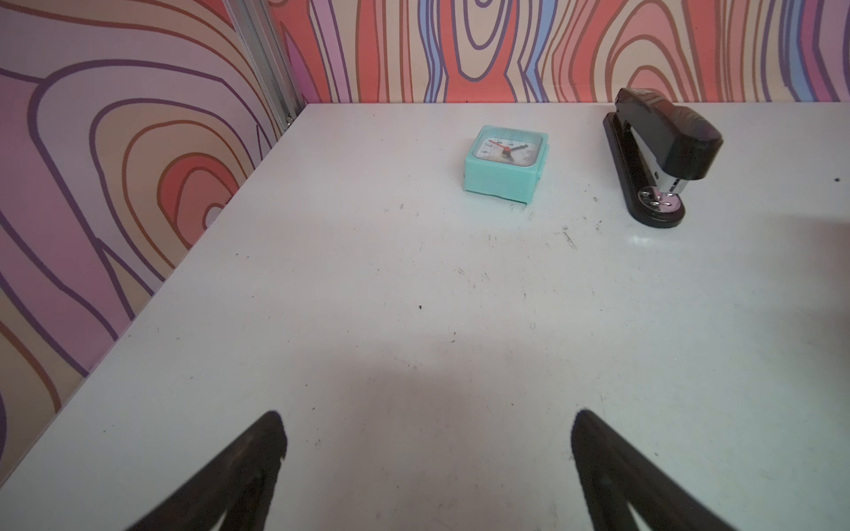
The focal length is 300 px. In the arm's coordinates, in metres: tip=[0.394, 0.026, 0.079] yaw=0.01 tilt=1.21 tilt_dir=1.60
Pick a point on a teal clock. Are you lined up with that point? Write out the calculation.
Teal clock: at (503, 160)
Spot straight below the gripper: (433, 474)
Gap right in the picture ≈ 0.064 m
Gap up in the picture ≈ 0.191 m
Picture right, in the arm's axes = (cos(yaw), sin(yaw)) = (cos(0.01), sin(0.01)) = (1.000, 0.010)
Picture up, in the arm's axes = (-sin(yaw), cos(yaw)) = (-0.010, 1.000)
Move = gap right · picture right + gap up · picture up = 0.064 · (1.000, 0.010) + 0.191 · (-0.010, 1.000) = (0.062, 0.192) m
Target = tip + move = (0.394, 0.026) + (0.062, 0.192) = (0.456, 0.218) m
Length of the move = √(0.062² + 0.192²) = 0.202 m
Lined up (within 0.02 m)? 0.202 ≥ 0.02, so no
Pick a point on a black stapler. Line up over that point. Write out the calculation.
Black stapler: at (658, 155)
Spot straight below the gripper: (433, 474)
Gap right in the picture ≈ 0.168 m
Gap up in the picture ≈ 0.166 m
Picture right, in the arm's axes = (cos(yaw), sin(yaw)) = (cos(0.01), sin(0.01)) = (1.000, 0.010)
Picture up, in the arm's axes = (-sin(yaw), cos(yaw)) = (-0.010, 1.000)
Move = gap right · picture right + gap up · picture up = 0.168 · (1.000, 0.010) + 0.166 · (-0.010, 1.000) = (0.166, 0.168) m
Target = tip + move = (0.394, 0.026) + (0.166, 0.168) = (0.560, 0.194) m
Length of the move = √(0.166² + 0.168²) = 0.236 m
Already lined up (within 0.02 m)? 0.236 ≥ 0.02, so no
